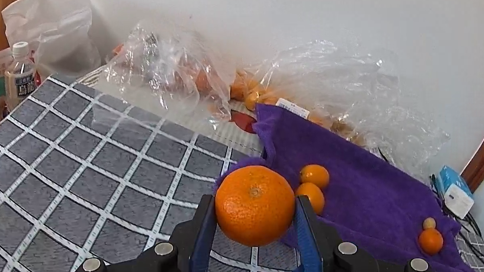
Jaw opening for the tangerine?
A) 19mm
B) 36mm
C) 10mm
Answer: B
What's the z-distance of the tangerine from the camera?
A) 183mm
B) 104mm
Answer: B
